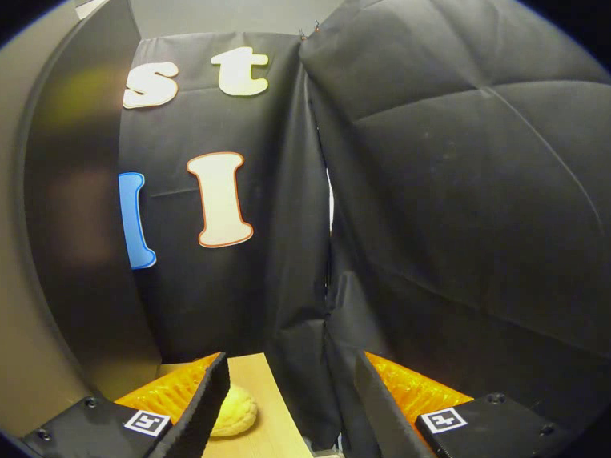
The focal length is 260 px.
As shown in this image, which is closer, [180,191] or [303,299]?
[180,191]

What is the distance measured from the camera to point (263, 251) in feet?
2.739

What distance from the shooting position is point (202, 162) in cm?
70.7

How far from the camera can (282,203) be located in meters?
0.837

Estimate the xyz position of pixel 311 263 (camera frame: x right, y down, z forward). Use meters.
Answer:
(0.022, 0.130, 0.835)

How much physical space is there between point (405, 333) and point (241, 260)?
0.548 metres

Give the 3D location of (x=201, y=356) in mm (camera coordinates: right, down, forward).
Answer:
(-359, 499, 728)

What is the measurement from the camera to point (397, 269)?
537 mm

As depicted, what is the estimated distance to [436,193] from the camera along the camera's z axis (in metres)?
0.392

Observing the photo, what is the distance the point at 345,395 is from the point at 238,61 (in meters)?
1.454

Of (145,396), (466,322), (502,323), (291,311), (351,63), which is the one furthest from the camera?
(291,311)

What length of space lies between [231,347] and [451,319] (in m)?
0.730

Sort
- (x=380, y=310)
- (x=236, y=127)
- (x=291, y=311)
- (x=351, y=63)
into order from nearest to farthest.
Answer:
(x=351, y=63), (x=380, y=310), (x=236, y=127), (x=291, y=311)

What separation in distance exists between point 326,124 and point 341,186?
0.229m

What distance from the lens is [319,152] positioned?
31.75 inches

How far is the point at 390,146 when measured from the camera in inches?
18.57

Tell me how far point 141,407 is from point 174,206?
0.710 metres

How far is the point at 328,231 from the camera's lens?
83.8 centimetres

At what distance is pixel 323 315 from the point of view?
2.807 feet

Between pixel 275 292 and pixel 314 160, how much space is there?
523mm

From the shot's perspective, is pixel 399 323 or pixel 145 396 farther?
pixel 399 323

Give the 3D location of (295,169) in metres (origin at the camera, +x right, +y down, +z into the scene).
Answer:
(-0.030, -0.227, 0.832)

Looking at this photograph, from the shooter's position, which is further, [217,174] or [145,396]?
[217,174]
